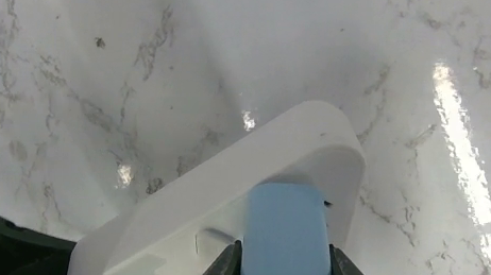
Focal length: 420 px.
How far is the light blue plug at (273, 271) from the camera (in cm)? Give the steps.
Actual size ≈ 2.6 cm
Edges: (241, 271), (329, 271)
Apparent size = 329 - 241 = 88 px
Depth = focal length * actual size / apparent size = 420 * 2.6 / 88 = 12.4 cm
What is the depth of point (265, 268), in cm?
12.2
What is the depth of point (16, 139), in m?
0.257
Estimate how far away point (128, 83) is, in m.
0.225
